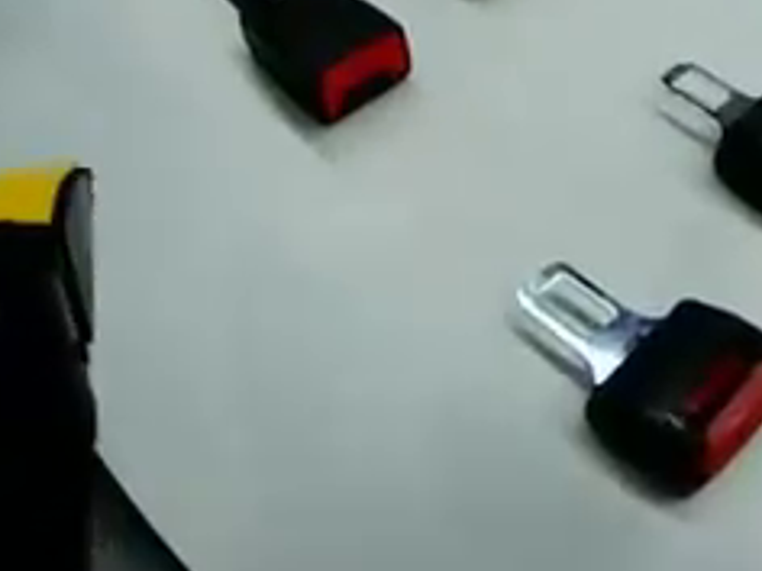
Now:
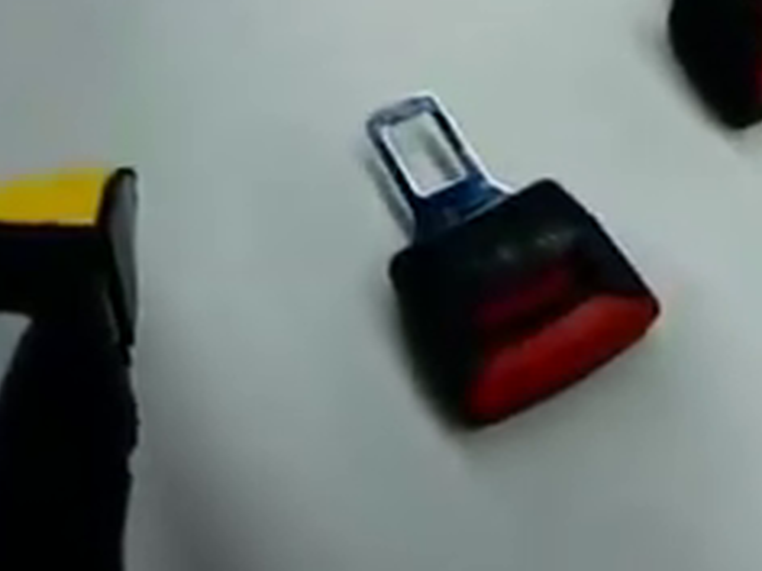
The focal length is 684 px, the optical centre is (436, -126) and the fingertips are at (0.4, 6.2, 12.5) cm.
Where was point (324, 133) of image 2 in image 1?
[467, 314]
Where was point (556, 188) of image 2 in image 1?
[696, 303]
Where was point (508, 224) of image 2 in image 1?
[680, 337]
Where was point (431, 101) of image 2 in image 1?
[563, 264]
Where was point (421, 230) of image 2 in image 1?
[598, 366]
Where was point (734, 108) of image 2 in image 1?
out of view
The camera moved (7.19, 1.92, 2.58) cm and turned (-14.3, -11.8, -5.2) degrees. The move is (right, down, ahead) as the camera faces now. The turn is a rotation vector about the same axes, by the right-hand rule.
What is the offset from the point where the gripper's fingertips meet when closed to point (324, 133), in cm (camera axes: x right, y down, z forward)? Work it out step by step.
Same point in image 1: (467, 314)
Lens distortion: significant, but it mostly cancels in the depth
With the camera's turn undone = (467, 314) rotated by (14.3, 11.8, 5.2) degrees = (570, 116)
Disparity in x = 570 - 324 = 246 px
Pixels from centre = 570 - 436 = 134 px
Depth = (focal length · move right - pixels from centre · move ahead) / disparity = (684 · 7.19 - 134 · 2.58) / 246 = (4917.96 - 345.72) / 246 = 4572.24 / 246 = 18.6 cm
Right of the camera ≈ -3.2 cm
Down from the camera ≈ 7.5 cm
From the fingertips = (right, down, depth) - fingertips = (-3.2, 7.5, 18.6) - (0.4, 6.2, 12.5) = (-3.6, 1.3, 6.1) cm
If I closed now, would that point be between the fingertips? no
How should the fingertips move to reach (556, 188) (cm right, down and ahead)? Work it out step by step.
Same point in image 1: (696, 303)
Lens distortion: too large to triangulate
Depth by eye ≈ 13.9 cm
Right of the camera ≈ 2.7 cm
Down from the camera ≈ 7.0 cm
From the fingertips = (right, down, depth) - fingertips = (2.7, 7.0, 13.9) - (0.4, 6.2, 12.5) = (2.3, 0.8, 1.4) cm
If I closed now, would that point be between the fingertips? maybe
